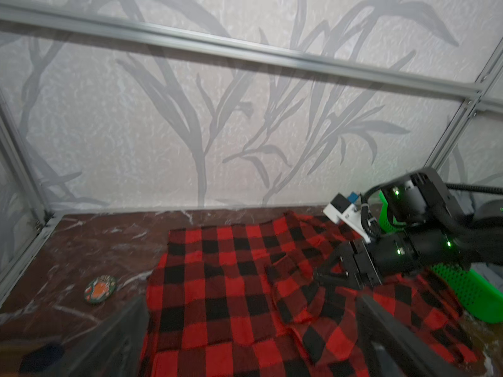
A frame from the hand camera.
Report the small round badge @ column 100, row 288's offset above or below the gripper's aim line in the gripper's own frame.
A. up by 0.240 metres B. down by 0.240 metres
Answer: B.
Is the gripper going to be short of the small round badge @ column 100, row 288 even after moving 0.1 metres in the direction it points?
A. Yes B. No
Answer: A.
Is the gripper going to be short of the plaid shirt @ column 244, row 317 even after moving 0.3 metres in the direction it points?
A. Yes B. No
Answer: B.
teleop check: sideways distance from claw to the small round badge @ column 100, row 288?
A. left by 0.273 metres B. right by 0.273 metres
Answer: A.
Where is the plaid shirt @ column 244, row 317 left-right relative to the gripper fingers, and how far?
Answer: Left by 0.008 metres.
